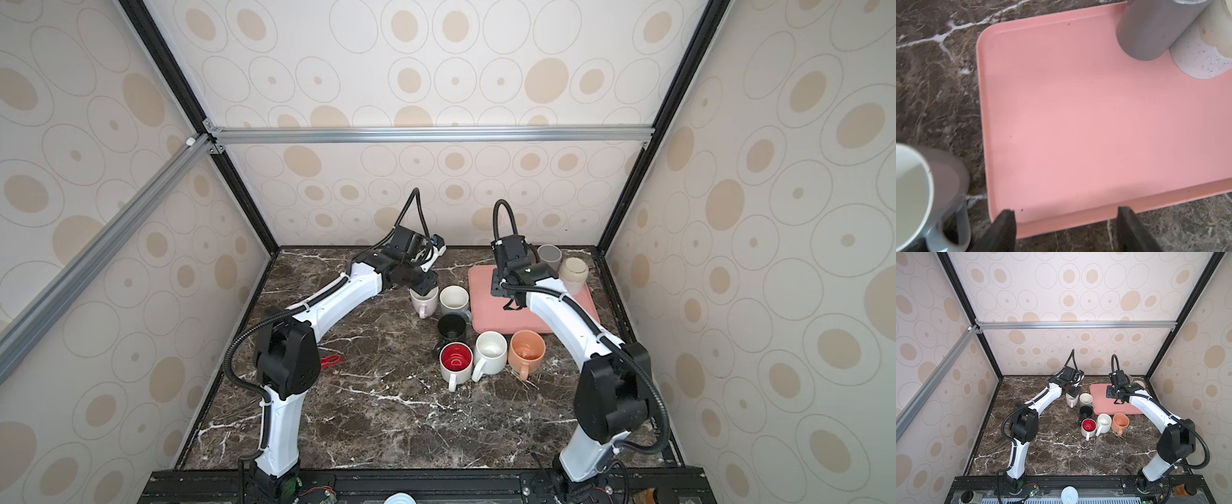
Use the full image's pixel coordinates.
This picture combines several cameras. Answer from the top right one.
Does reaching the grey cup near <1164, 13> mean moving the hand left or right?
right
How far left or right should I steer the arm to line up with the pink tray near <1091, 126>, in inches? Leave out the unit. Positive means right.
1.4
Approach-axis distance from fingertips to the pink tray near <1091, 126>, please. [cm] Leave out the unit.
17.5
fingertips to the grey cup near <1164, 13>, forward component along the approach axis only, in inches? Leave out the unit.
6.5
